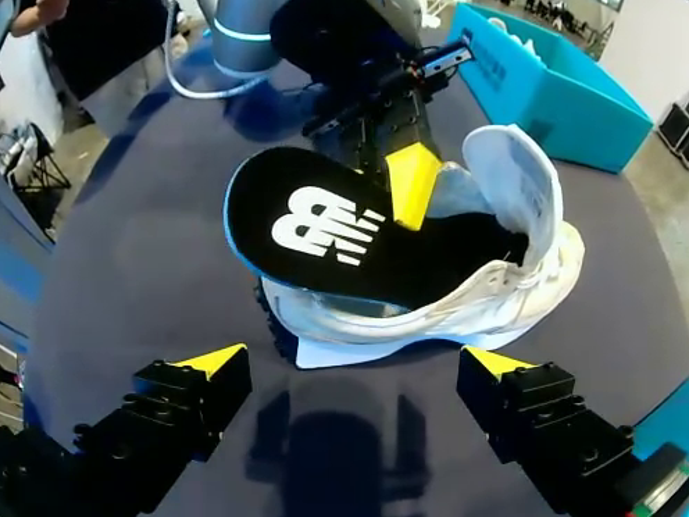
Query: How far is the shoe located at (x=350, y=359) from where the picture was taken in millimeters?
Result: roughly 211 millimeters
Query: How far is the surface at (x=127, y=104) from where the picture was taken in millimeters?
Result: roughly 414 millimeters
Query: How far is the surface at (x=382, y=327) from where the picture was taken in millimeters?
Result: roughly 152 millimeters
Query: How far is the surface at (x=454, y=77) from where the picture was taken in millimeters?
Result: roughly 457 millimeters
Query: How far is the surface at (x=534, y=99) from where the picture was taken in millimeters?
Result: roughly 274 millimeters
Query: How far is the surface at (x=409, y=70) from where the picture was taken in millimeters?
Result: roughly 149 millimeters
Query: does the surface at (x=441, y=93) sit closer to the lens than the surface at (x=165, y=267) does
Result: no
